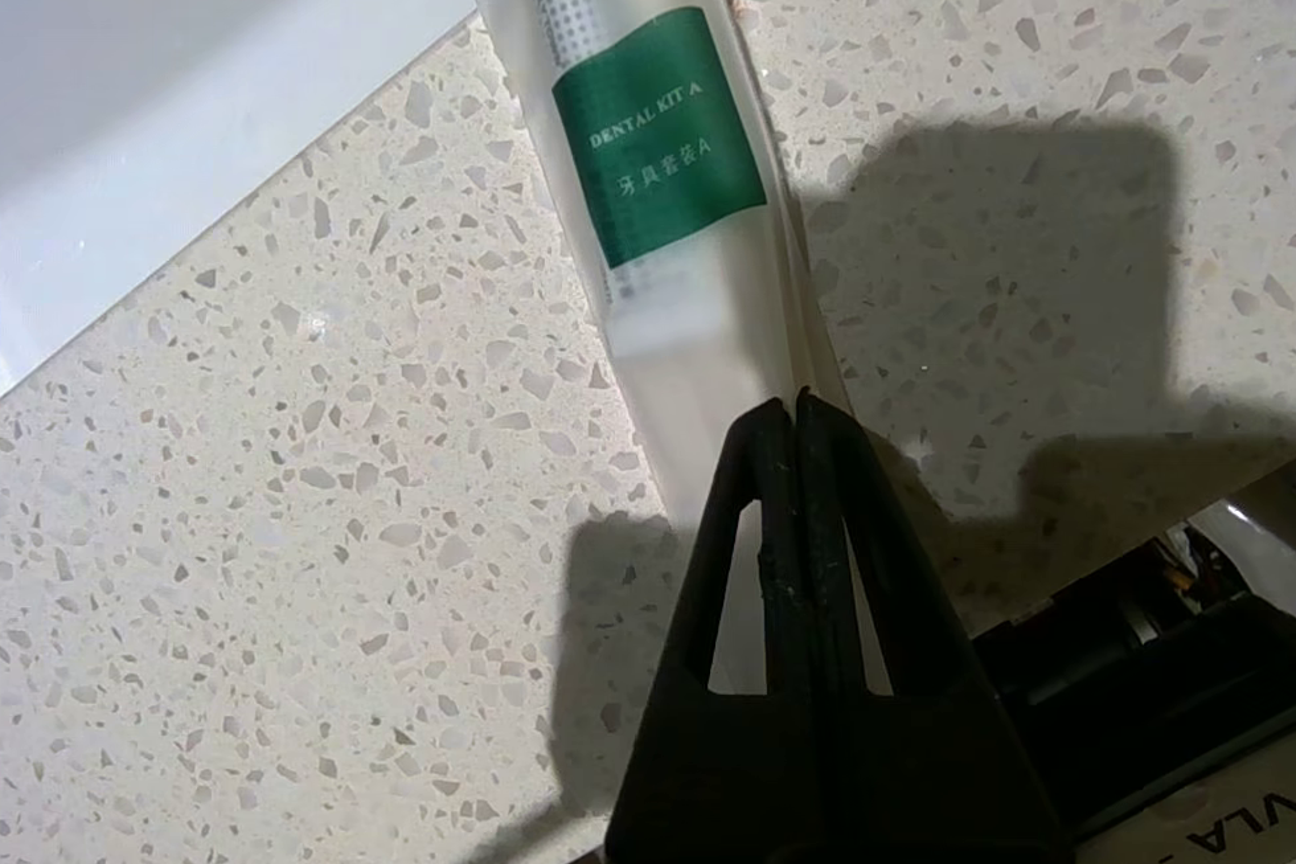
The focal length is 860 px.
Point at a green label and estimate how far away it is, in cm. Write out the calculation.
Location: (659, 142)
Edge pixels: (621, 41), (688, 234)
Size in the image = √((688 - 621)² + (234 - 41)²) = 204 px
Physical size ≈ 2.9 cm
Depth = focal length × physical size / size in the image = 860 × 2.9 / 204 = 12.2 cm
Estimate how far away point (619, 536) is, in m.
0.14
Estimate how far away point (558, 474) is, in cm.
14.4
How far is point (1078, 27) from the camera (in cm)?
12.4
